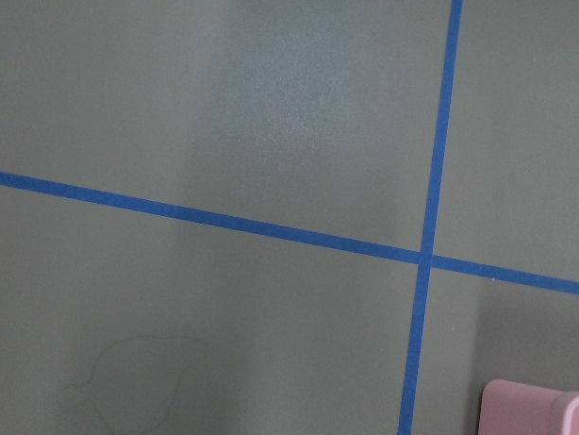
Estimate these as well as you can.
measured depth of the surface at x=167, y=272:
0.324m
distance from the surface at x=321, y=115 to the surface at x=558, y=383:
0.279m
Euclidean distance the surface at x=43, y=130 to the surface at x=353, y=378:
0.300m
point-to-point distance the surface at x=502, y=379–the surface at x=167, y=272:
0.266m
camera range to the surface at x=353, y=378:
0.322m
